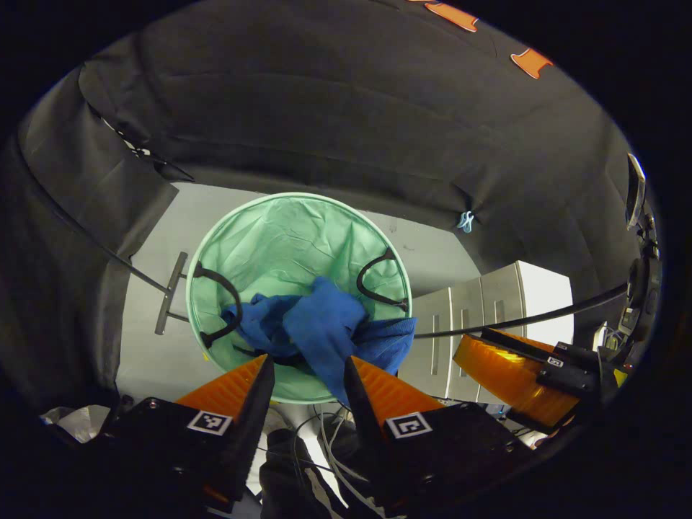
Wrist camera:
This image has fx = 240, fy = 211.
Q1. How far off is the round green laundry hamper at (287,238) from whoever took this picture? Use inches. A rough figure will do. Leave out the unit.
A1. 22

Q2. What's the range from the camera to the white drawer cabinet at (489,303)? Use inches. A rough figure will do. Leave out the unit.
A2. 19

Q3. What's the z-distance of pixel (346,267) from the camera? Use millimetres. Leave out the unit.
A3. 555

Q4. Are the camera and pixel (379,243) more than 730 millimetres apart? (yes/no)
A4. no

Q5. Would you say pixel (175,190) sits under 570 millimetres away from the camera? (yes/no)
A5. no

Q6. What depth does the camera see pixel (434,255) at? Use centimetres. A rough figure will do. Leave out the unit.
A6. 113

